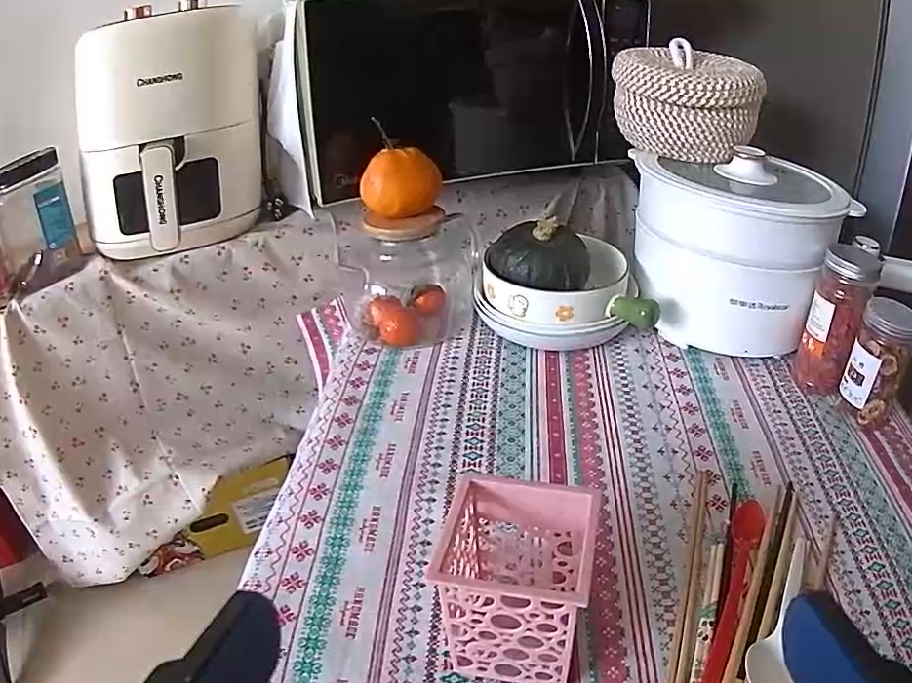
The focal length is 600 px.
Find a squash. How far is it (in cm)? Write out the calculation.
Position in the image: (535, 255)
Edge pixels: (488, 249), (588, 256)
Span in the image = √((588 - 488)² + (256 - 249)²) = 100 px
True span ≈ 10.1 cm
Depth = focal length · true span / span in the image = 600 · 10.1 / 100 = 60.6 cm
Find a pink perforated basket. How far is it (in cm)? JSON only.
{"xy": [508, 612], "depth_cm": 28.6}
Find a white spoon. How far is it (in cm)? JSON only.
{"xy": [769, 677], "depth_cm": 31.6}
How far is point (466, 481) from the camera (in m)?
0.327
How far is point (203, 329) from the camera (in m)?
0.657
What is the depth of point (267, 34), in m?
0.571
